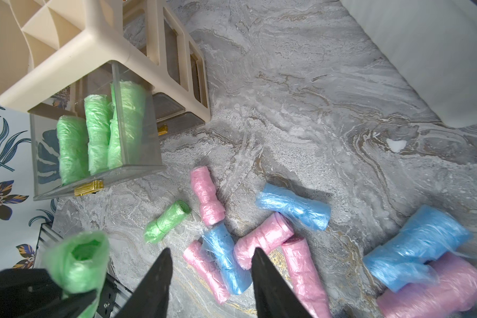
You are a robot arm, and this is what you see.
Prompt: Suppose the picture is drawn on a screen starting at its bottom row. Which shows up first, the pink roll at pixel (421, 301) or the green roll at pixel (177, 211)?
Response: The pink roll

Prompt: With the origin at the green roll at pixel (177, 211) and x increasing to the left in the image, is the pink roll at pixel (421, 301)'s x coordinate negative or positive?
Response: Negative

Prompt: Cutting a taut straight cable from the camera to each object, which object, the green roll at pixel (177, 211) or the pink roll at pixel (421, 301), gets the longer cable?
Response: The green roll

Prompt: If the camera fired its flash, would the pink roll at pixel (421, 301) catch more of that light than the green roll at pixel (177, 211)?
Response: Yes

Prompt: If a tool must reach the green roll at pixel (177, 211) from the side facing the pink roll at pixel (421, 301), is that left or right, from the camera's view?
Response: Right

